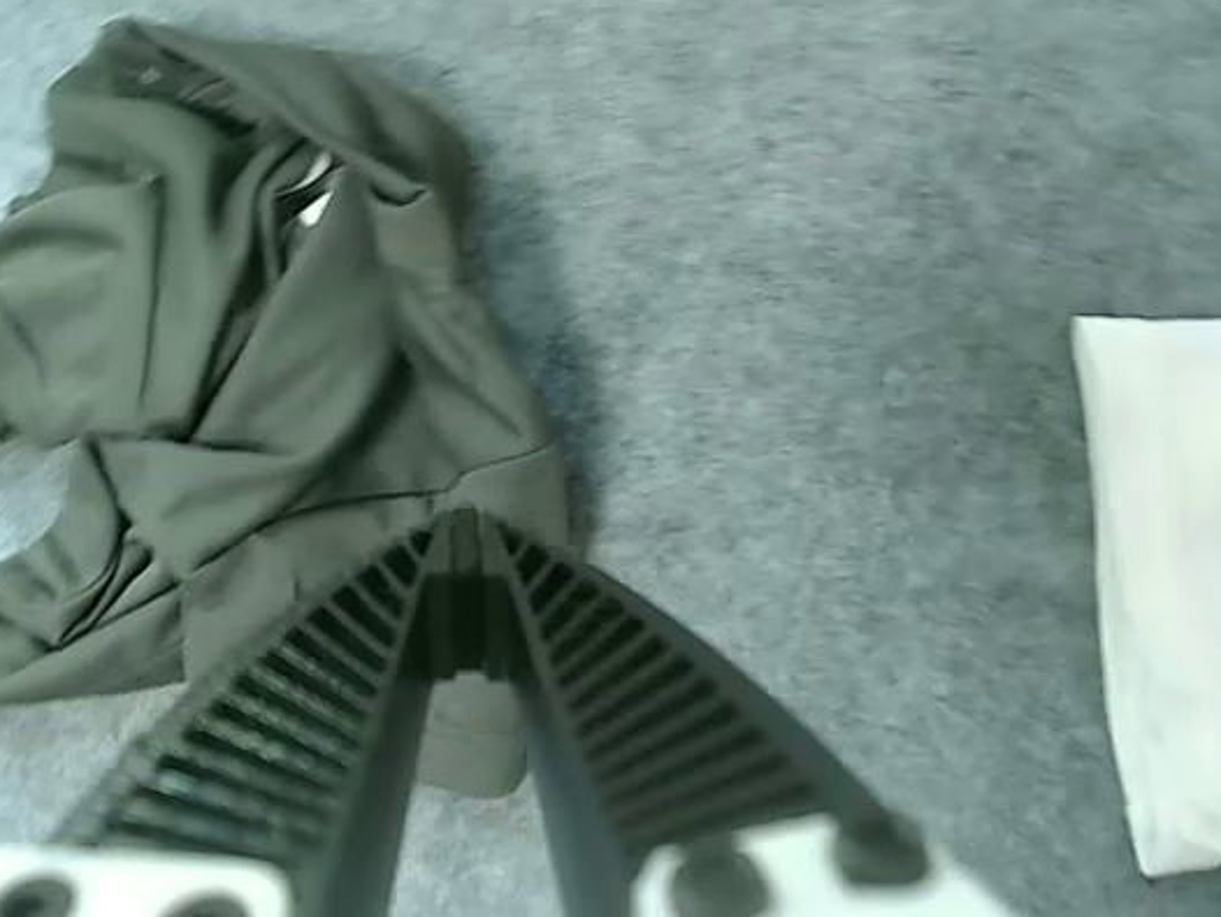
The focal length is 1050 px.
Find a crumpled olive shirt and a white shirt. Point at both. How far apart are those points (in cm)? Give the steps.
Crumpled olive shirt: pixel (224, 363), depth ≈ 29.2 cm
White shirt: pixel (1194, 595), depth ≈ 27.9 cm
Gap across the image ≈ 26.9 cm
Depth gap = 29.2 − 27.9 = 1.3 cm
Straight-line distance = √(gap across the image² + depth gap²) = √(26.9² + 1.3²) = 26.9 cm
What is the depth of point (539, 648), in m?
0.10
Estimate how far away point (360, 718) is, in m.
0.10
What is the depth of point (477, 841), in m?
0.30
